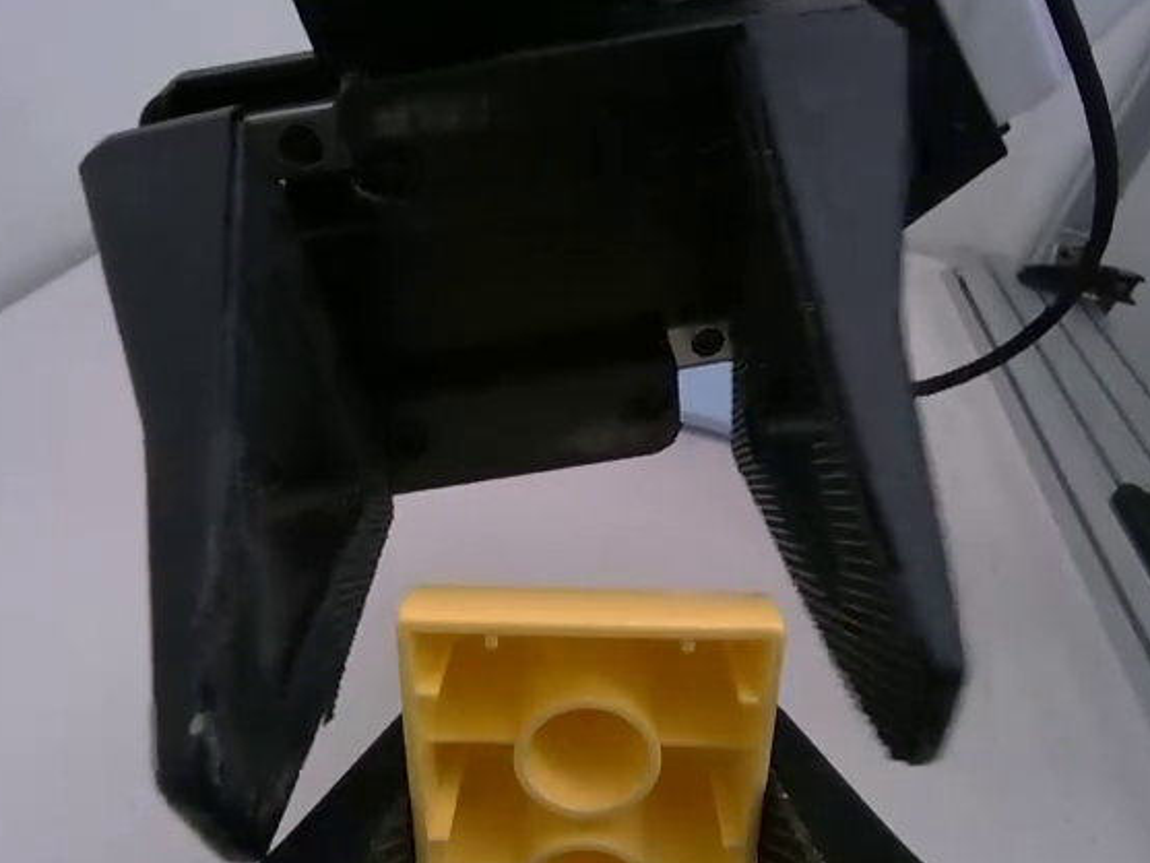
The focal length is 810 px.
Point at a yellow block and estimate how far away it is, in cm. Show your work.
Position in the image: (593, 655)
Endpoints: (407, 760), (769, 760)
Apparent size = 769 − 407 = 362 px
Real size ≈ 3.3 cm
Depth = focal length × real size / apparent size = 810 × 3.3 / 362 = 7.4 cm
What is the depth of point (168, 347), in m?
0.08
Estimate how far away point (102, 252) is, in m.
0.09
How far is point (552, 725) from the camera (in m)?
0.08
